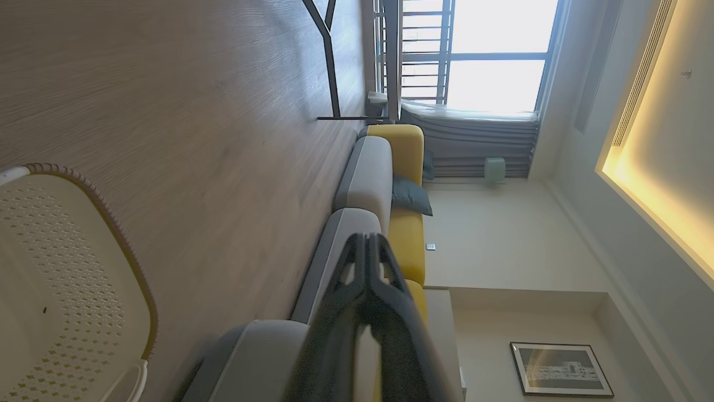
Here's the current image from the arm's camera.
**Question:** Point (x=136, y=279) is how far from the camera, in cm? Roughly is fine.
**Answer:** Around 45 cm.

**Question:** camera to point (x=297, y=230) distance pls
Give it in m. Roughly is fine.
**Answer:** About 1.54 m.

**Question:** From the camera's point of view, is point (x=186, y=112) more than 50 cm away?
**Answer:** Yes

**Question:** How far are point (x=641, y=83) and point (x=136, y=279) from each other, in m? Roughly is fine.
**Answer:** Approximately 3.36 m.

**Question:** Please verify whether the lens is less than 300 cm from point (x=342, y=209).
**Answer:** Yes

